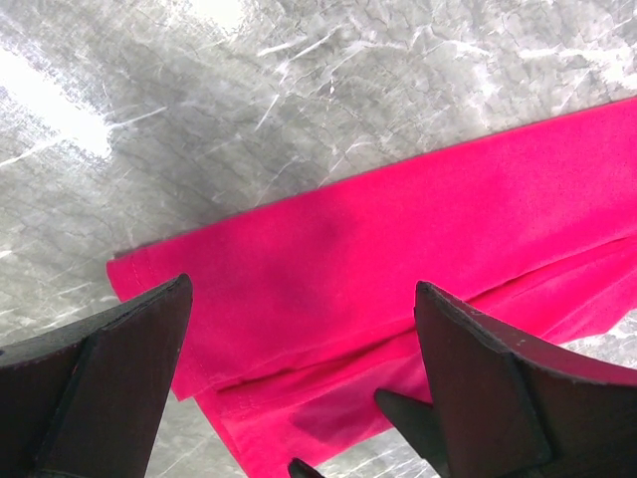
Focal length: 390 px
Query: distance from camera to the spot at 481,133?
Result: around 234 millimetres
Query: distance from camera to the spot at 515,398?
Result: around 73 millimetres
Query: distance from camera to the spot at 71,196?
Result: around 178 millimetres
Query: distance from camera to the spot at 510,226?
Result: around 264 millimetres
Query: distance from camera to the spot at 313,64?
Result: around 187 millimetres
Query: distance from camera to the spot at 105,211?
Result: around 186 millimetres
